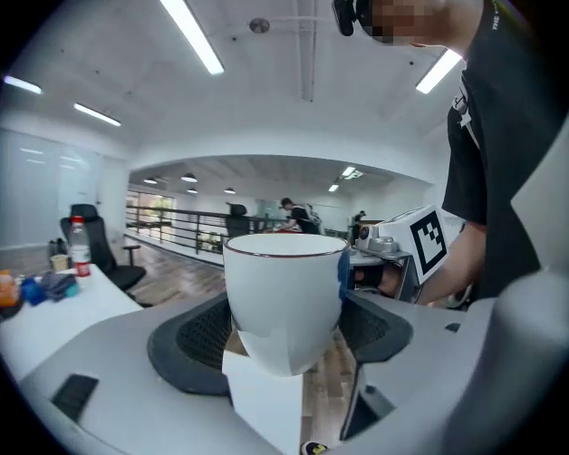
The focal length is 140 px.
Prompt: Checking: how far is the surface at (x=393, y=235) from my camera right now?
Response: Around 0.131 m.

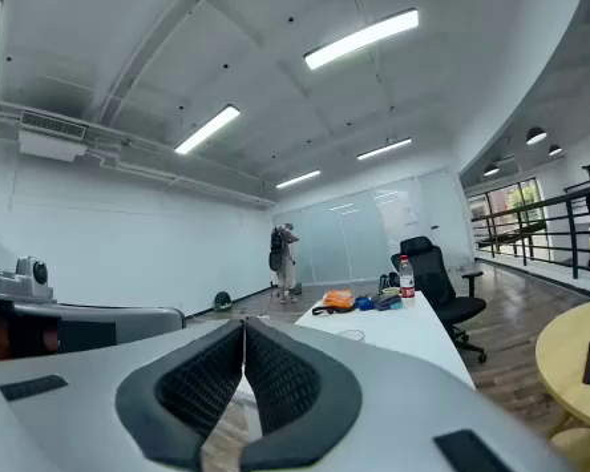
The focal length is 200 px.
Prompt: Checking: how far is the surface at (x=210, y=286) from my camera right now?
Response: Around 4.274 m.

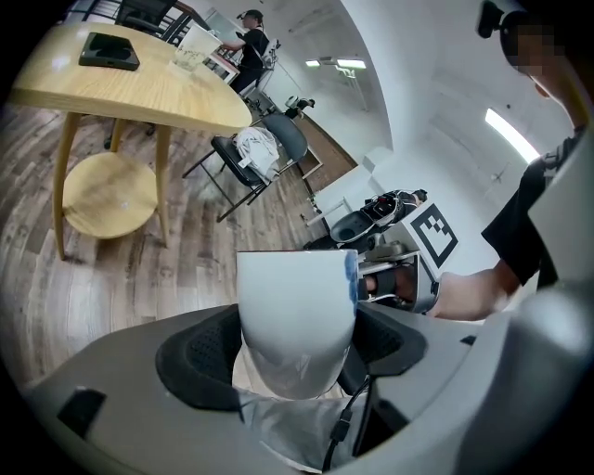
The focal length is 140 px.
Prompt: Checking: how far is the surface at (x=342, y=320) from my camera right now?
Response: Around 0.060 m.

